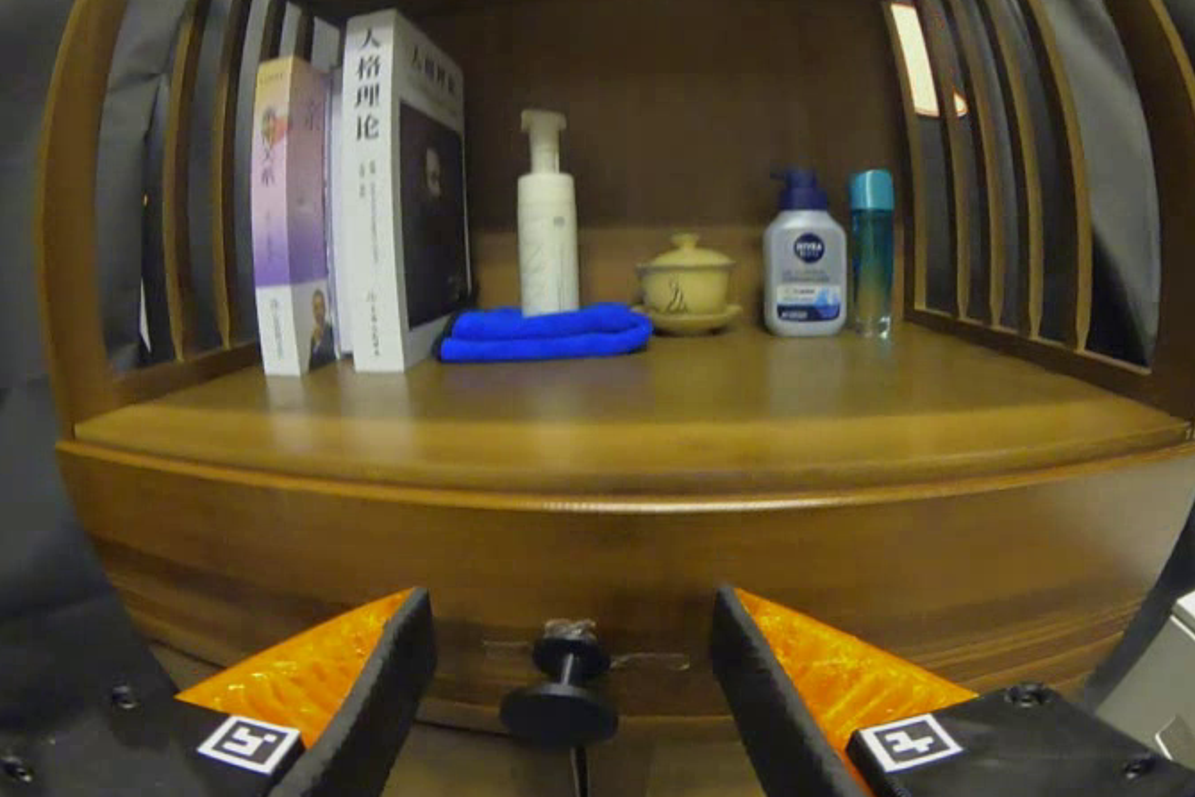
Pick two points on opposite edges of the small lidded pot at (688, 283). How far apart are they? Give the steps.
Actual size ≈ 7.1 cm
Opposite edges: (639, 288), (735, 281)
Size in pixels = √((735 - 639)² + (288 - 281)²) = 96 px
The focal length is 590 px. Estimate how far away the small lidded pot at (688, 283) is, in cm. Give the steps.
Depth = focal length × actual size / size in pixels = 590 × 7.1 / 96 = 43.6 cm
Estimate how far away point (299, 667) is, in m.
0.096
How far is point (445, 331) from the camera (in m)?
0.404
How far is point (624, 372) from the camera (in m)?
0.318
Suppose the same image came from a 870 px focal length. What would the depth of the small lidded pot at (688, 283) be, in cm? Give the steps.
Depth = focal length × actual size / size in pixels = 870 × 7.1 / 96 = 64.3 cm
